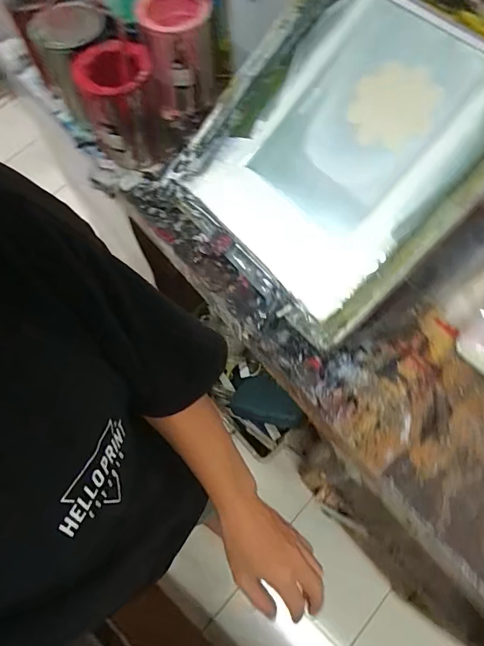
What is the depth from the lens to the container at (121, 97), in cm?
67.7
